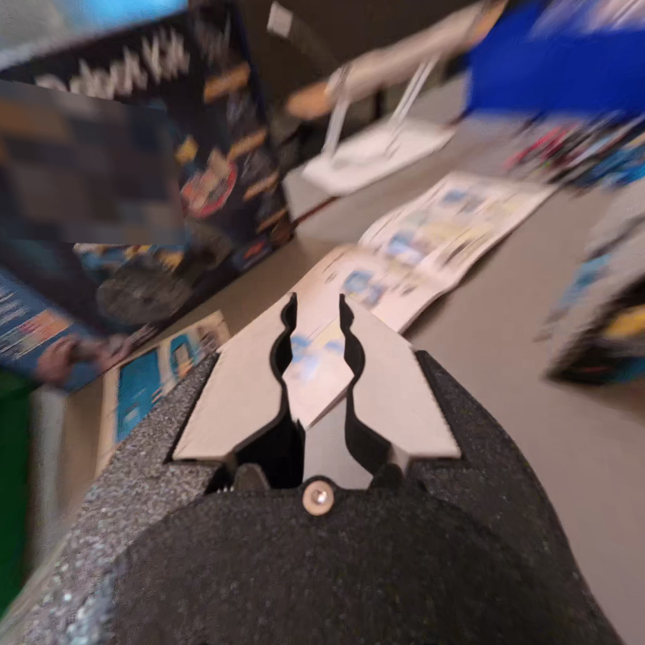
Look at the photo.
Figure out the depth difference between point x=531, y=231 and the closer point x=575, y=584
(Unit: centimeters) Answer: That's about 24.0 cm.
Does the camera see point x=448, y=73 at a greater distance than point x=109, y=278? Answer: yes
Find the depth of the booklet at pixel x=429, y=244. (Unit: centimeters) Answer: About 28.7 cm.
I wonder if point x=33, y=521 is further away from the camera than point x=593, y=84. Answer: no
